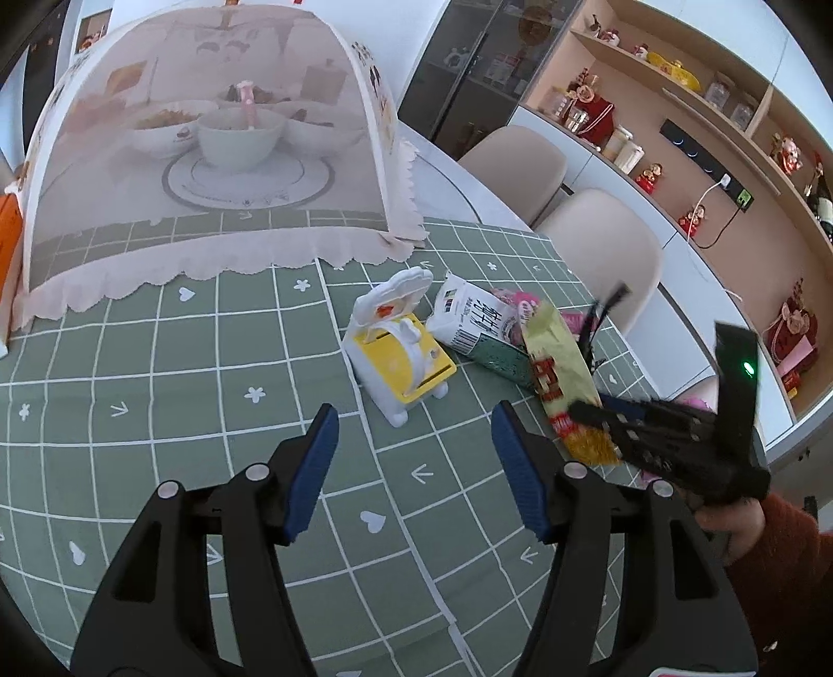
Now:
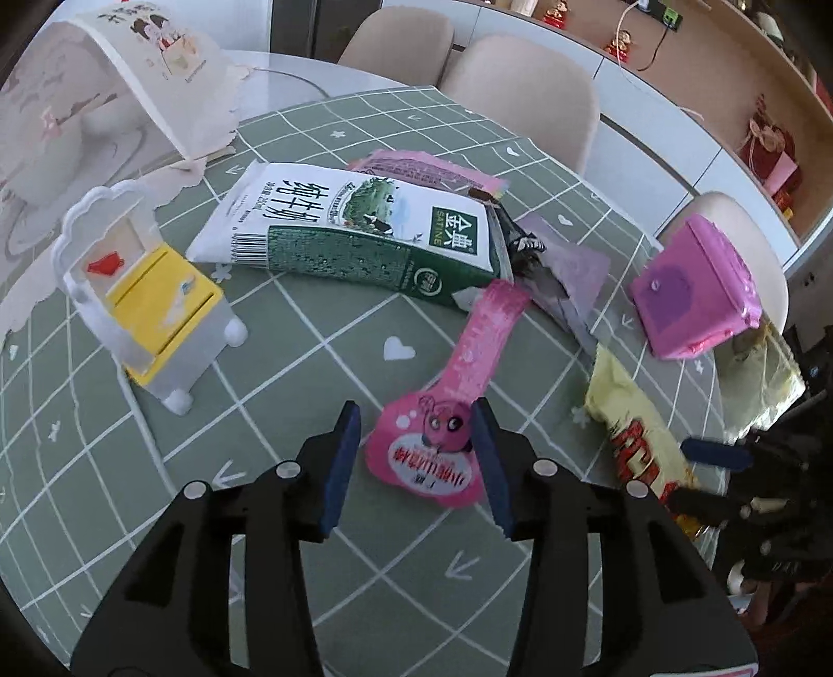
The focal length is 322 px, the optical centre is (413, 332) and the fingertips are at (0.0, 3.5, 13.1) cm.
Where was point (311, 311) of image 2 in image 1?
[478, 390]
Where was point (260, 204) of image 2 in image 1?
[466, 312]
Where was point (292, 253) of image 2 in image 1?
[486, 352]
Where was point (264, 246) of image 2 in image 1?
[473, 343]
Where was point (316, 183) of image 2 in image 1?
[494, 309]
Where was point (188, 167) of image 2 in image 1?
[390, 241]
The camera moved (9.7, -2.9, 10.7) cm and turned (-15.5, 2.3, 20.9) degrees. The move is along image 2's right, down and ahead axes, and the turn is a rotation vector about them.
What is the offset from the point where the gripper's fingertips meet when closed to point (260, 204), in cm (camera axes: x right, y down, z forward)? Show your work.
In image 1: (466, 312)
Lens distortion: too large to triangulate
Estimated depth ≈ 14.1 cm
Right of the camera ≈ -7.8 cm
Down from the camera ≈ -6.5 cm
From the fingertips = (right, down, depth) − fingertips = (-7.8, -6.5, 14.1) − (0.0, 3.5, 13.1) = (-7.8, -10.0, 1.0) cm
Between the fingers? no
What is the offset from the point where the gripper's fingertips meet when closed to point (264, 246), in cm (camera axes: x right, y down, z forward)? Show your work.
In image 1: (473, 343)
Lens distortion: too large to triangulate
Estimated depth ≈ 13.7 cm
Right of the camera ≈ -7.1 cm
Down from the camera ≈ -4.1 cm
From the fingertips = (right, down, depth) − fingertips = (-7.1, -4.1, 13.7) − (0.0, 3.5, 13.1) = (-7.1, -7.6, 0.6) cm
Between the fingers? no
